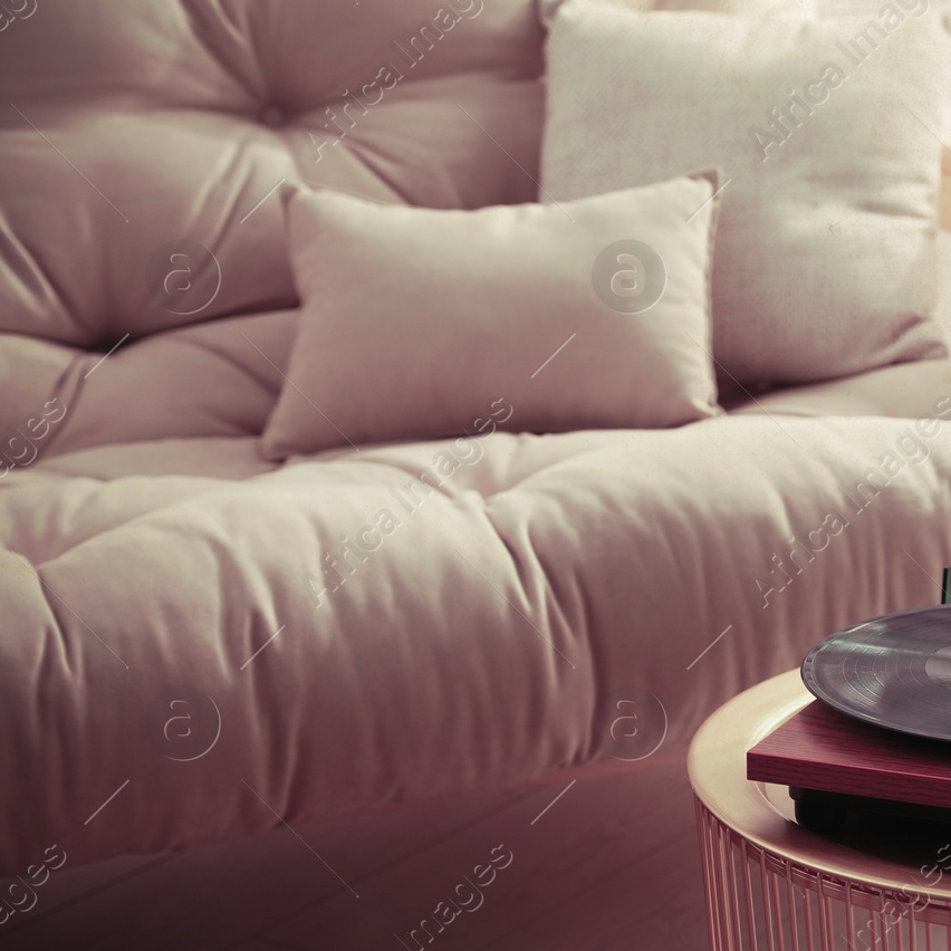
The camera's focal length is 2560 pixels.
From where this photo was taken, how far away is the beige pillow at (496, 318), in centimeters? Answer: 239.4 cm
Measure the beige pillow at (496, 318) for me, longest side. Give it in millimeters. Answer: 390 mm
